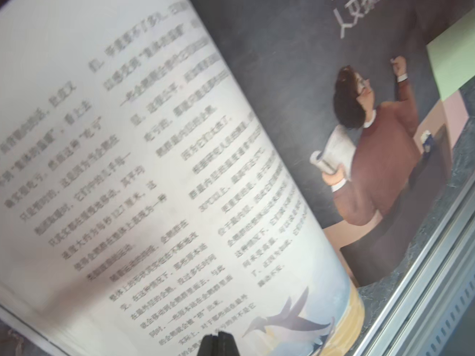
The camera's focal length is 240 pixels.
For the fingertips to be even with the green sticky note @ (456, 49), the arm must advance 205 mm.
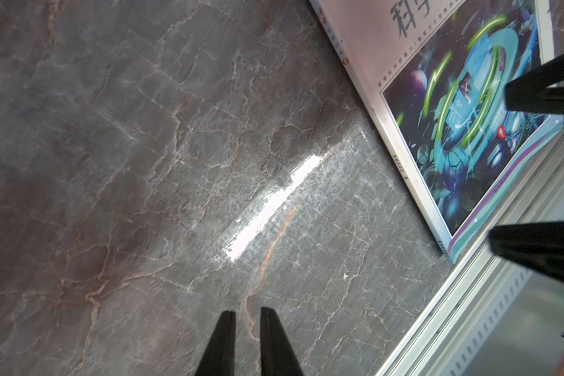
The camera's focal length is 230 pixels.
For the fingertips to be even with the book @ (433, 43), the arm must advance 147 mm.
